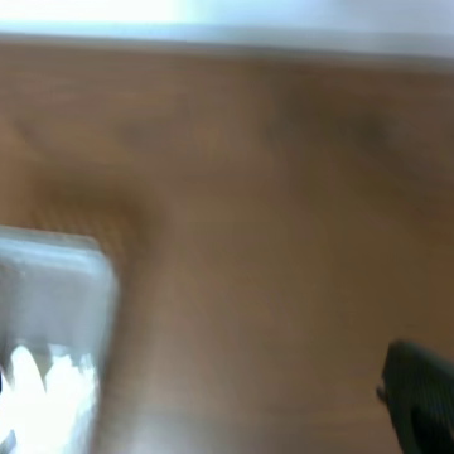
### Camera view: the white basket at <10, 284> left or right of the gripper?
left

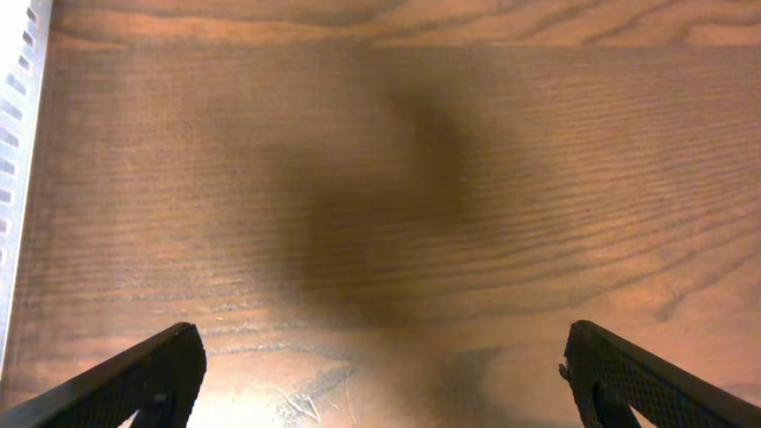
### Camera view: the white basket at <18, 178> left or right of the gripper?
left

